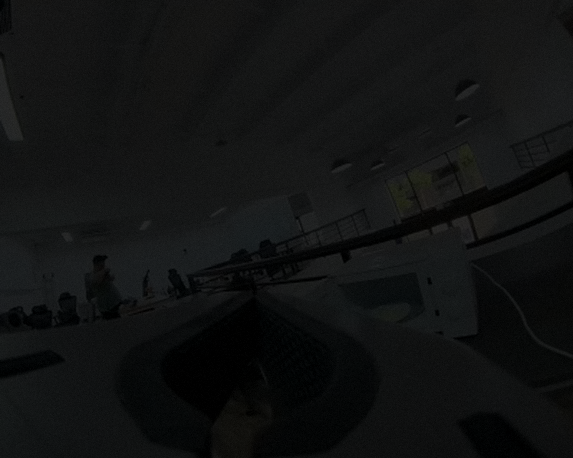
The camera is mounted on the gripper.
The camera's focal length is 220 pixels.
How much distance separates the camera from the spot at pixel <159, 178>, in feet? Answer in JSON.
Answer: {"result_ft": 11.9}
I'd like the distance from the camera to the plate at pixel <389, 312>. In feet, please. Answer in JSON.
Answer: {"result_ft": 2.6}
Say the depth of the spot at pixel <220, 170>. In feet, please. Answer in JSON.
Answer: {"result_ft": 14.7}
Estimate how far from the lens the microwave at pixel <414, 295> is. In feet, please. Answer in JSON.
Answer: {"result_ft": 2.7}
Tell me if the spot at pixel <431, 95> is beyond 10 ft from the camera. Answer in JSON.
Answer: {"result": true}
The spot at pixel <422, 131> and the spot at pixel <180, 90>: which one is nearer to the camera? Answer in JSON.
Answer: {"result": "spot at pixel <180, 90>"}
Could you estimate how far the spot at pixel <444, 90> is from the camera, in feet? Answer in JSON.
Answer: {"result_ft": 15.5}
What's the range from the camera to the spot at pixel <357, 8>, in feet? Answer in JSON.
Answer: {"result_ft": 7.3}
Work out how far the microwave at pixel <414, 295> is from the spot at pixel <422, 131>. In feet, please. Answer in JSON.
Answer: {"result_ft": 23.0}
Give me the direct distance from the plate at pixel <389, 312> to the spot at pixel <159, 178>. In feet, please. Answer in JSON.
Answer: {"result_ft": 13.7}
